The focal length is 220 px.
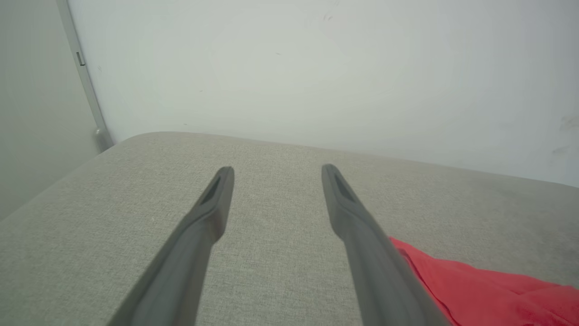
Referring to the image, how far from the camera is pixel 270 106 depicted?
2.081ft

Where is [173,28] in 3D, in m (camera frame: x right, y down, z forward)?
(-0.293, -0.328, 0.558)

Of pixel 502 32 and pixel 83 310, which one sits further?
pixel 502 32

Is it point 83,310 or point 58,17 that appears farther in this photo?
point 58,17

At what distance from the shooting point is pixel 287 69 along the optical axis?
22.74 inches

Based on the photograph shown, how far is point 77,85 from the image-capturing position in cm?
61.8

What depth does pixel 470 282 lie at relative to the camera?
0.206 m

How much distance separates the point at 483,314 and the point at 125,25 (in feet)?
2.826

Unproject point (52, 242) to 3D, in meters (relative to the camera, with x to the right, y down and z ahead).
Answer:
(-0.260, 0.095, 0.231)

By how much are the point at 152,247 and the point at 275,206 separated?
149mm

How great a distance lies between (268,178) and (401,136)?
1.526 feet

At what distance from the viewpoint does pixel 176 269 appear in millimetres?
61

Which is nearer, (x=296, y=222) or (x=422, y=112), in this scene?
(x=296, y=222)

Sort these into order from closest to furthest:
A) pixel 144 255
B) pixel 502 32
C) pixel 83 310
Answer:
pixel 83 310 < pixel 144 255 < pixel 502 32

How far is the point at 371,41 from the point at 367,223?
0.571 m

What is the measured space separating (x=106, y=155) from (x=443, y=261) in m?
0.546

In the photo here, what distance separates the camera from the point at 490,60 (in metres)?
0.520

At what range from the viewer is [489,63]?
20.58 inches

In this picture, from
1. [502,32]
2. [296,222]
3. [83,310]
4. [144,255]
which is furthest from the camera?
[502,32]

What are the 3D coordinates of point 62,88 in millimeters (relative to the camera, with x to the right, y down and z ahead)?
(-619, -185, 581)

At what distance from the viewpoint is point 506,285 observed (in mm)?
217

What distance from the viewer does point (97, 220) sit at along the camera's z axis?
261mm

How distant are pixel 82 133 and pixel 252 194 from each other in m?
0.685
